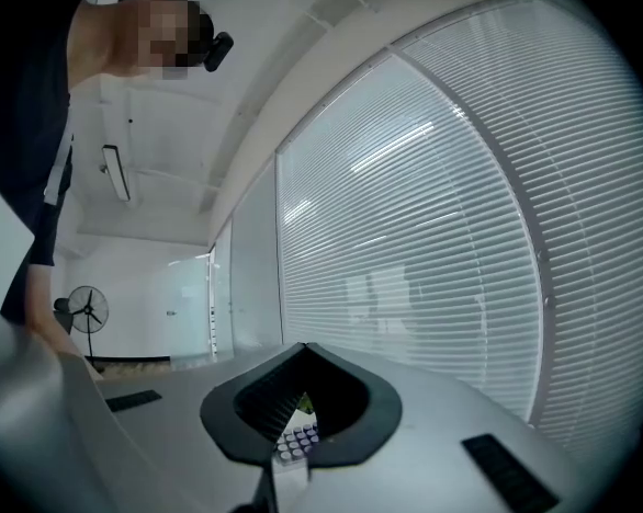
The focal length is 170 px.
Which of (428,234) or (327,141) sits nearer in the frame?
(428,234)

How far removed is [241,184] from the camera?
1.664 meters

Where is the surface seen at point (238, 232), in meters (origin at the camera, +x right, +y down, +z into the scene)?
(-0.843, -0.243, 1.565)

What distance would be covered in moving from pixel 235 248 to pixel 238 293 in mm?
481

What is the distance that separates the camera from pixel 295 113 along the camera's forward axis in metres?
0.999

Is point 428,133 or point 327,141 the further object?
point 327,141

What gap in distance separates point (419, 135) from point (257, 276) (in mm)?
1224

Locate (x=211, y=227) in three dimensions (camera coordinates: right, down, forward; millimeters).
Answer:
(-2226, -596, 2931)

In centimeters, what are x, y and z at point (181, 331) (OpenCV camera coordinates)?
(-250.9, 136.8, 226.3)

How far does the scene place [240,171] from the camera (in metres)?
1.769

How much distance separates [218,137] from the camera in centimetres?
171.4

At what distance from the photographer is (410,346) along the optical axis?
0.434m

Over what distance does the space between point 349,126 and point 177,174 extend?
2.895 meters

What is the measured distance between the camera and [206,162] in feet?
6.612

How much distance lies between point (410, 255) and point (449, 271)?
118 millimetres

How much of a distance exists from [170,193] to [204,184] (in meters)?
0.733

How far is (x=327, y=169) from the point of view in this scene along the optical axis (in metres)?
0.743

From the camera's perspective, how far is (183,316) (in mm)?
2367

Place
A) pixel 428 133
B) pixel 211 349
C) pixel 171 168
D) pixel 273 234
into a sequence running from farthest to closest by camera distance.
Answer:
pixel 211 349, pixel 171 168, pixel 273 234, pixel 428 133

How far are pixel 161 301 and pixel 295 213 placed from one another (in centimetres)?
314.1

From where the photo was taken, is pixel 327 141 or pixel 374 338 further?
pixel 327 141

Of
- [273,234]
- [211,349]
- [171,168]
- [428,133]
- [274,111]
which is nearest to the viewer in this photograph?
[428,133]

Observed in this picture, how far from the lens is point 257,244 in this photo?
1204 mm
